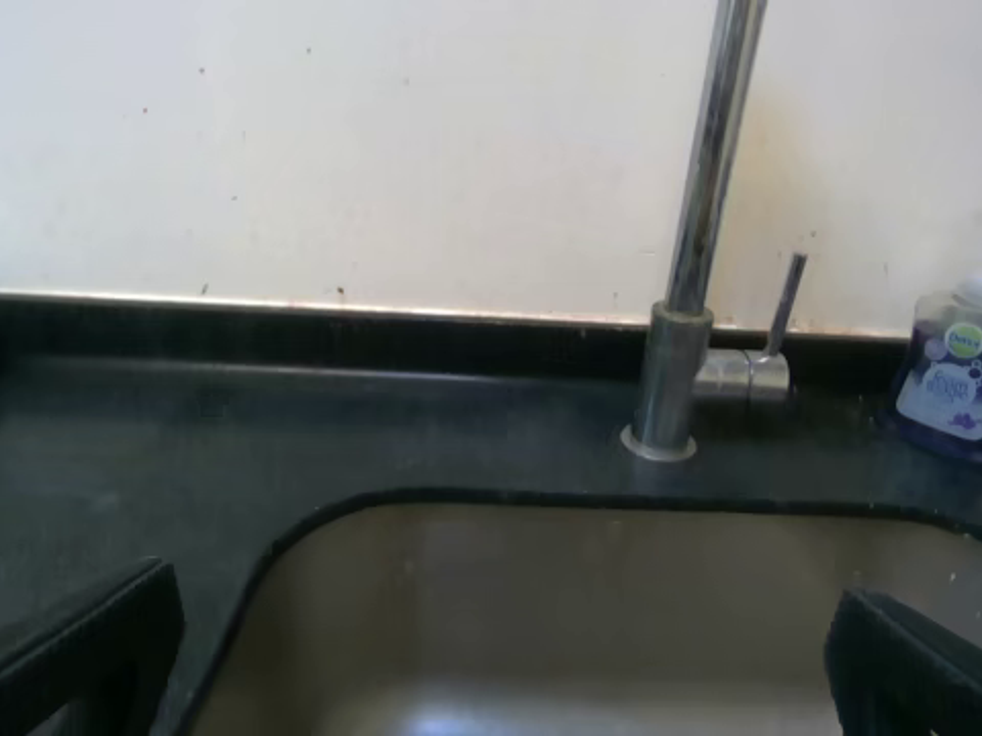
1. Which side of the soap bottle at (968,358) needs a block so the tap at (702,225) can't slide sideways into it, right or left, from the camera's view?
left
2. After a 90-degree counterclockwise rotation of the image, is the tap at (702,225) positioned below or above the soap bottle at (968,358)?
below
